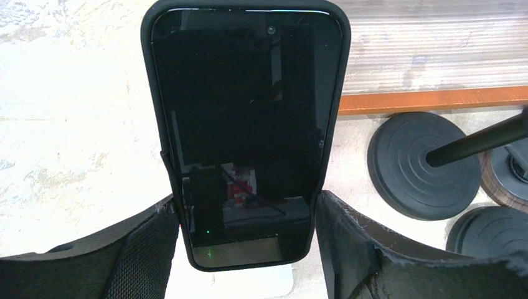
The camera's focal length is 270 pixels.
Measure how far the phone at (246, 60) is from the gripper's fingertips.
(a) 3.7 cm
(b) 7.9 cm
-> b
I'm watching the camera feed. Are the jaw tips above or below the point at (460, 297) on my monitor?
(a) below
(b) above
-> b
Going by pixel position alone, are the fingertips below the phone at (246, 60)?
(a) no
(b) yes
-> b
